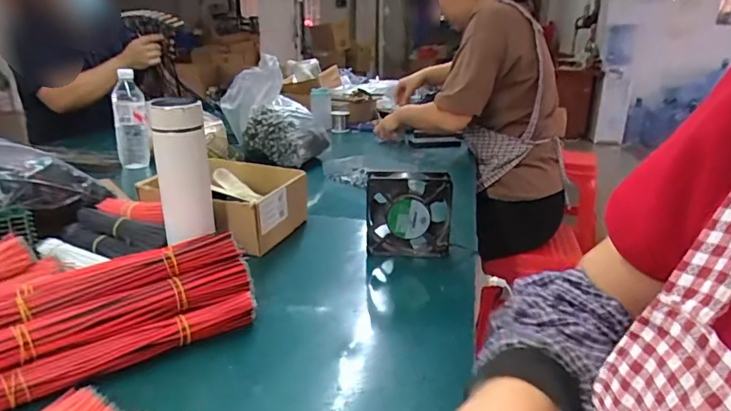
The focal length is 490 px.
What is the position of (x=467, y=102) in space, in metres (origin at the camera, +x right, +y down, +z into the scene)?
(0.258, -0.260, 1.250)

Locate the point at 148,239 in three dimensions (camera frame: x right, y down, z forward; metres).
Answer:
(-0.311, 0.049, 0.706)

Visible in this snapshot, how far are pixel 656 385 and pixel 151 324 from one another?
44.8 centimetres

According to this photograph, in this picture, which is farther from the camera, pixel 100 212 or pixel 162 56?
pixel 162 56

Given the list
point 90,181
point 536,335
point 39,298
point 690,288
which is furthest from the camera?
point 90,181

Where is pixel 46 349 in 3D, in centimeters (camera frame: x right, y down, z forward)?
(-28.8, 13.0, 44.6)

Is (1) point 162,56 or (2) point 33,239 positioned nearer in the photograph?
(2) point 33,239

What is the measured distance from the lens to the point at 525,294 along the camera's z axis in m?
0.402

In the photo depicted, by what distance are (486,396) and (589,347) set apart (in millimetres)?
84

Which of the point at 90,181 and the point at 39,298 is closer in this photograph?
the point at 39,298

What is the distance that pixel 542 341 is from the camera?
1.095 feet

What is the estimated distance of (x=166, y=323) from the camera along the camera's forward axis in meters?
0.508

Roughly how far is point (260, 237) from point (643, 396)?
585mm

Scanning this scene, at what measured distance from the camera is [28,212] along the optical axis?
699mm

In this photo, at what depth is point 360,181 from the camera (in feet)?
3.576

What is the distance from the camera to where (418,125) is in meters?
1.418

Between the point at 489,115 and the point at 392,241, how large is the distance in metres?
0.697

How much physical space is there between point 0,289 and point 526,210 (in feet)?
3.758

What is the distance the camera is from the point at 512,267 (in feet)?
4.325

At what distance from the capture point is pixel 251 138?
4.221 feet

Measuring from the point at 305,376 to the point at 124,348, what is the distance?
17.8cm

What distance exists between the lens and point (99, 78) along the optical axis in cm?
184.3

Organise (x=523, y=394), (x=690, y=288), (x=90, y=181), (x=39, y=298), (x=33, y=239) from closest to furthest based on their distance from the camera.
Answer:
(x=690, y=288) → (x=523, y=394) → (x=39, y=298) → (x=33, y=239) → (x=90, y=181)
